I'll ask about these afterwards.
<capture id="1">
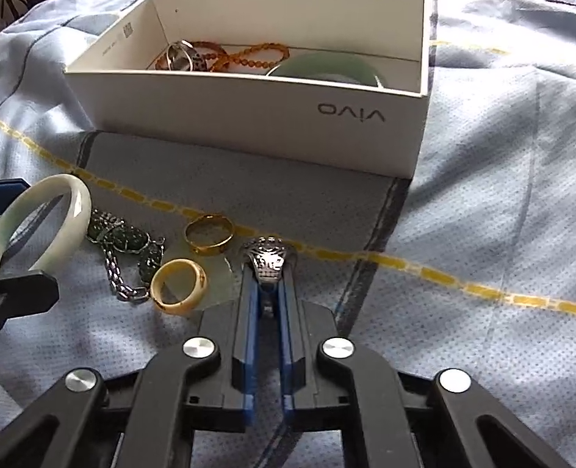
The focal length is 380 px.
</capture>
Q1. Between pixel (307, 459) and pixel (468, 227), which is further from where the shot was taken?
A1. Pixel (468, 227).

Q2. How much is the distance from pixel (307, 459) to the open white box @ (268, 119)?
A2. Roughly 5.1 inches.

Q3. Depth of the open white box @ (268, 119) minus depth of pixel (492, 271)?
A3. Roughly 0.8 inches.

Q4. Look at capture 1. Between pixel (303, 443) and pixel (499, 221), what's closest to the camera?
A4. Pixel (303, 443).

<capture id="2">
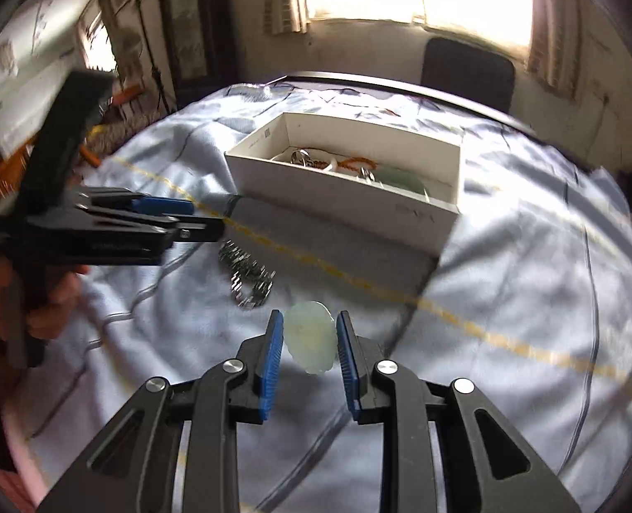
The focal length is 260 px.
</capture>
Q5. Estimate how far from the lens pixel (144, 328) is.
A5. Roughly 5.8 inches.

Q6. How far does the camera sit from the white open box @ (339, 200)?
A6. Roughly 6.8 inches.

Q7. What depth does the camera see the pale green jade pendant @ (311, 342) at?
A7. Roughly 4.7 inches.

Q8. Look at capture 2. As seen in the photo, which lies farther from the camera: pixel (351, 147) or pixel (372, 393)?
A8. Pixel (351, 147).

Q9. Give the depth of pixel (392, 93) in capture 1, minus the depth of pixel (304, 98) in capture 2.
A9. -9.7 inches.

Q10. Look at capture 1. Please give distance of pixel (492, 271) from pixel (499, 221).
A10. Roughly 0.9 inches.

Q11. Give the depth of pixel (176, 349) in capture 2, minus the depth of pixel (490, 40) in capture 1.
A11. -2.6 inches.

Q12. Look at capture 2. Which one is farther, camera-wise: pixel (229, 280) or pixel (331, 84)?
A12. Pixel (331, 84).

